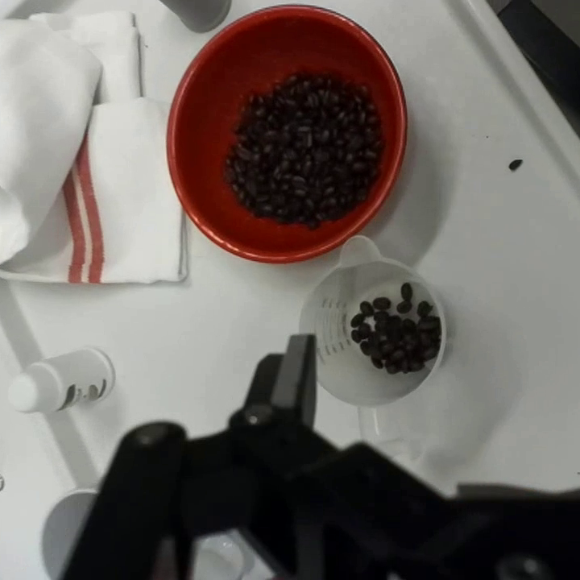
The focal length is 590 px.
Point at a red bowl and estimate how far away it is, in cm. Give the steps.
Position in the image: (284, 41)
Edges: (195, 224), (377, 43)
Size in pixels = √((377 − 195)² + (224 − 43)²) = 257 px
Actual size ≈ 16.2 cm
Depth = focal length × actual size / size in pixels = 590 × 16.2 / 257 = 37.2 cm
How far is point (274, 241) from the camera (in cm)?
40.5
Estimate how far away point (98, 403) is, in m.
0.481
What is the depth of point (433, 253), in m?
0.404
